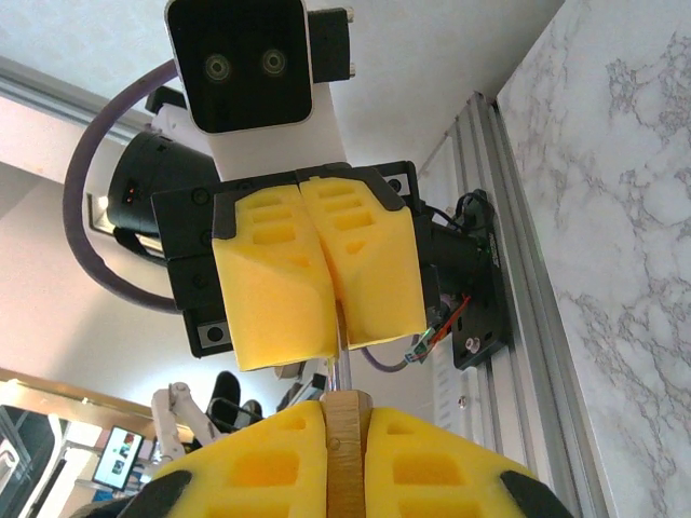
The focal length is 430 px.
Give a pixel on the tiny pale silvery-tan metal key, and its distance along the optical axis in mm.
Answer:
[346,453], 77 mm

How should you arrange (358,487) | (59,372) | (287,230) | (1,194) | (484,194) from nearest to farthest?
1. (358,487)
2. (287,230)
3. (484,194)
4. (59,372)
5. (1,194)

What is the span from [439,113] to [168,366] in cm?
293.6

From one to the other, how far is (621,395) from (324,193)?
0.21 m

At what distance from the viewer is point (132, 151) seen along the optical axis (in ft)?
0.70

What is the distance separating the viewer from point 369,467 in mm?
69

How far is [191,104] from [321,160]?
1.89 inches

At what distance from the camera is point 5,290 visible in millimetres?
2934

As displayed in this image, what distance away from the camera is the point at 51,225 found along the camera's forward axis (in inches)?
124.66

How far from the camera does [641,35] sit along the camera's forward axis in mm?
318

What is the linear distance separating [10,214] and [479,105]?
12.138 feet

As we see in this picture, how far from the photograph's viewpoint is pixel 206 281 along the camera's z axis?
15.7 centimetres

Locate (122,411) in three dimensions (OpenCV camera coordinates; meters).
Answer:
(-1.558, 1.044, 2.949)

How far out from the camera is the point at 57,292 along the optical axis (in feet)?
9.84

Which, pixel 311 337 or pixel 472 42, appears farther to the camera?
pixel 472 42

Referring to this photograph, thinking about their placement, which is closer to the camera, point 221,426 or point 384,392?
point 384,392

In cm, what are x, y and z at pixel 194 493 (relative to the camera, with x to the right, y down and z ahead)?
(-2.1, 3.2, 5.9)

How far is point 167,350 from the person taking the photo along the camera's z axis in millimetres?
3054
